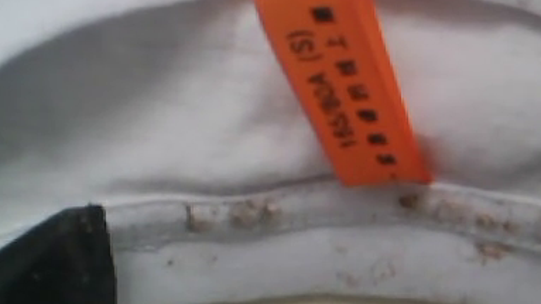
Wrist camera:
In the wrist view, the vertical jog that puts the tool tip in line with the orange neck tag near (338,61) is 1.4 in up.
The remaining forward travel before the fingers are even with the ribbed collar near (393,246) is 0.3 in.
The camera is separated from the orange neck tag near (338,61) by 4.0 in.
